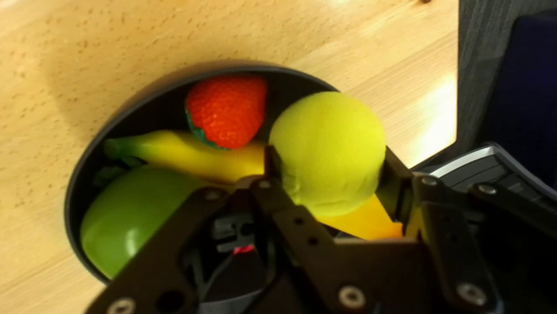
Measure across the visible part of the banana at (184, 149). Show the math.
Real size ≈ 2.5 cm
Edge pixels: (181, 171), (187, 131)
Apparent size = √((187 − 181)² + (171 − 131)²) = 40 px
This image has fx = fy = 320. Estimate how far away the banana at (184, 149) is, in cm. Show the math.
Distance = focal length × real size ÷ apparent size = 320 × 2.5 ÷ 40 = 20.0 cm
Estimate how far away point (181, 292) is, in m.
0.08
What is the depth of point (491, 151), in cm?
123.8
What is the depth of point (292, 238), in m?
0.09
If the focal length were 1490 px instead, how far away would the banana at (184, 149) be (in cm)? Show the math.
Distance = focal length × real size ÷ apparent size = 1490 × 2.5 ÷ 40 = 93.1 cm
